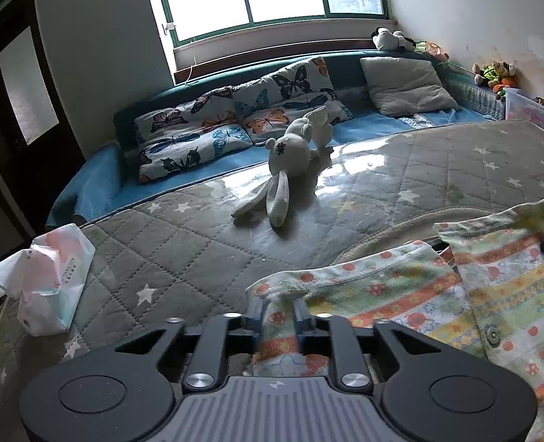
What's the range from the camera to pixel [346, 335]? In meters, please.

Relative to the camera, pixel [346, 335] sits at a depth of 0.086 meters.

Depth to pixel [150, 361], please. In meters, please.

In camera coordinates, pixel [150, 361] has a depth of 0.059 meters.

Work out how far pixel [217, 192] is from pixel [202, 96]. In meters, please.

The distance of pixel [217, 192] from pixel [202, 96] is about 1.270 meters.

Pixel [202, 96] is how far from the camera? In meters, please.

The depth of pixel [202, 96] is 1.359 meters.

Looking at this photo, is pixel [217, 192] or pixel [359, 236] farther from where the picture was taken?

In this photo, of pixel [217, 192] and pixel [359, 236], the more distant one is pixel [217, 192].

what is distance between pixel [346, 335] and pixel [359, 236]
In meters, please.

The Euclidean distance from pixel [346, 335] to pixel [359, 236] measures 0.154 meters.

